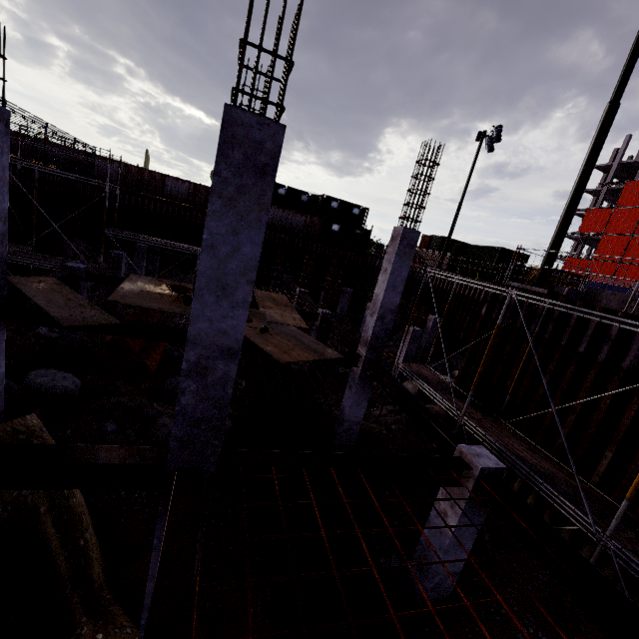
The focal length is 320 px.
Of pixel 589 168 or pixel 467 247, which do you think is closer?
pixel 589 168

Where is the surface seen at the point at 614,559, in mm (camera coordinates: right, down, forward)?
(5349, 4354, 5793)

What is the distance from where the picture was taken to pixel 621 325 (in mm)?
6301

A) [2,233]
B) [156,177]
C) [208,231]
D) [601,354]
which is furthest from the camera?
[156,177]

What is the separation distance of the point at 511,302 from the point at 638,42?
7.86 meters

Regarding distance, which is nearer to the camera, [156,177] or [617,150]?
[156,177]

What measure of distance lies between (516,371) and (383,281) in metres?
5.07

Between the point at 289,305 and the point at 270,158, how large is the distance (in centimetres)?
1167

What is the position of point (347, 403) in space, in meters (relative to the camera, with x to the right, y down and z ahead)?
(0.95, 2.82, 10.70)

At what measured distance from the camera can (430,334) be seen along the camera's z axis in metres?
22.9

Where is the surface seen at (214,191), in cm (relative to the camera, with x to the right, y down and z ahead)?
(-105, -128, 319)

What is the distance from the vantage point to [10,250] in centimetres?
1448

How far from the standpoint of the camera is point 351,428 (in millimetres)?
10836

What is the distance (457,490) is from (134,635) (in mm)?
5981

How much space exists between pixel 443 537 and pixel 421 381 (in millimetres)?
6064

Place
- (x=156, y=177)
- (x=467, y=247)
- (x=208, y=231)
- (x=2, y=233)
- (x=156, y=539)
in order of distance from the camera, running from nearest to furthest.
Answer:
(x=208, y=231) → (x=156, y=539) → (x=2, y=233) → (x=467, y=247) → (x=156, y=177)

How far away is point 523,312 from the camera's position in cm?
1010

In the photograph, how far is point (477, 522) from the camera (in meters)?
5.96

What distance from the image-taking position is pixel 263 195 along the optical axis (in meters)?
3.32

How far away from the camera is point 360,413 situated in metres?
10.8

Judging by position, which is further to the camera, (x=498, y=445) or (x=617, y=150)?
(x=617, y=150)

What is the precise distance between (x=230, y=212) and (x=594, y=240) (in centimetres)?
7080

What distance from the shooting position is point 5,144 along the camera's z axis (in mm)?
6742
